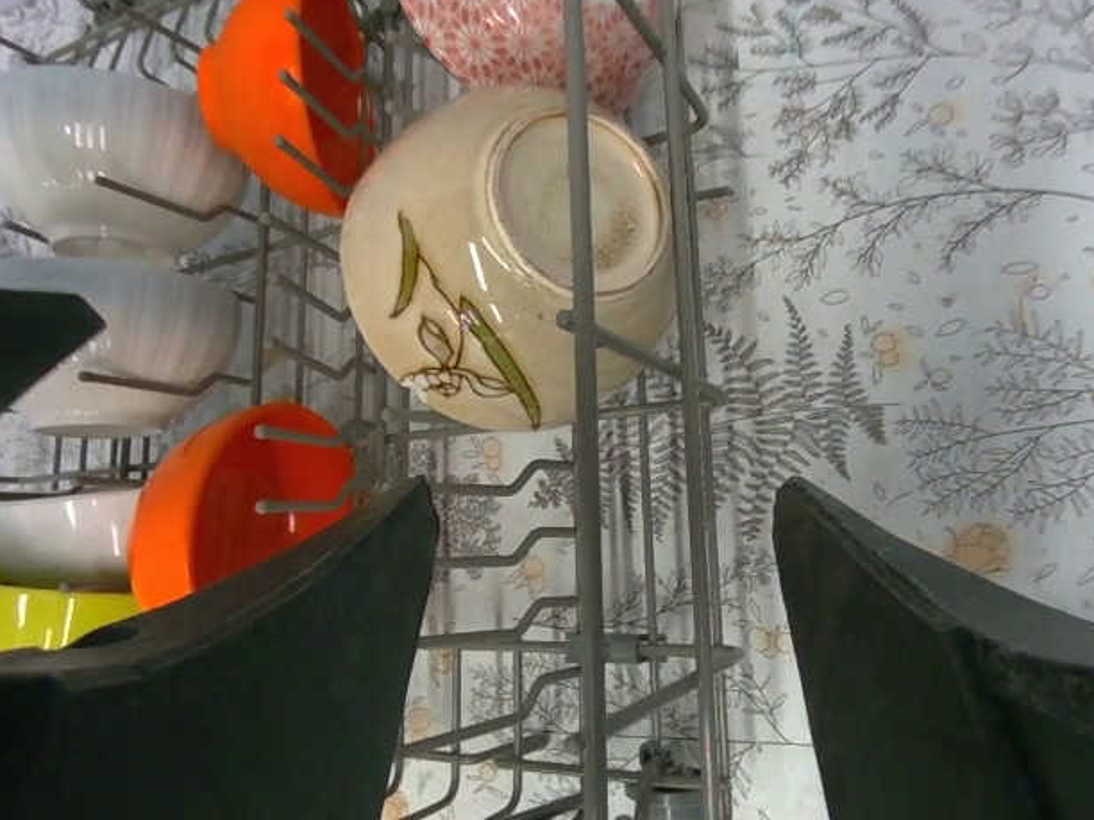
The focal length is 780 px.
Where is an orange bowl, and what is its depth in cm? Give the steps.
Pixel: (260, 50)
Edges: (199, 99), (362, 85)
Apparent span = sqrt((362 - 199)^2 + (99 - 85)^2) = 164 px
Real span ≈ 6.9 cm
Distance = focal length * real span / apparent span = 780 * 6.9 / 164 = 32.8 cm
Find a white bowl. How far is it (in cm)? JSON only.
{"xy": [170, 311], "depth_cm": 33.5}
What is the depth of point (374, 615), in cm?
11.0
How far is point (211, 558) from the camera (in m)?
0.272
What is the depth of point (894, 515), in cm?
28.9
